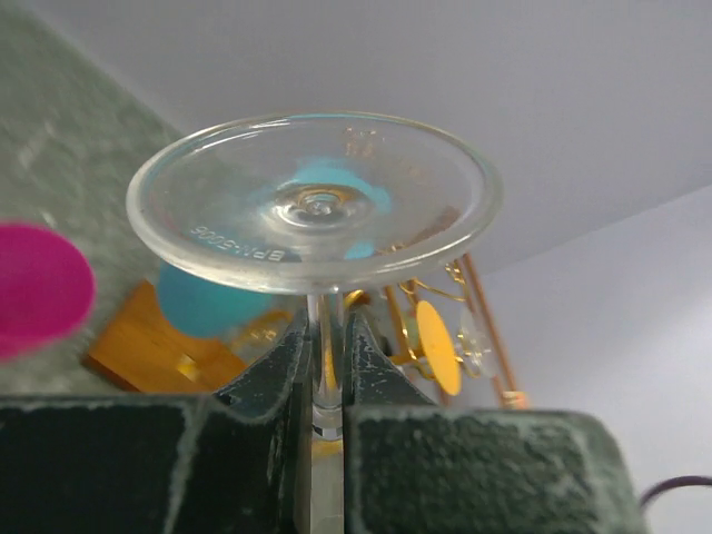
[request] how far past the point at column 427, row 62 is the point at column 492, row 156, depth-wise
Use millimetres.
[reply] 147mm.
[request] how far past the point at column 356, row 56 is the point at column 621, row 226, depth-wise
Use millimetres.
[reply] 309mm.
[request] how far past the point at column 80, row 117 is the point at column 427, row 98, depth-wise
Use millimetres.
[reply] 147mm.
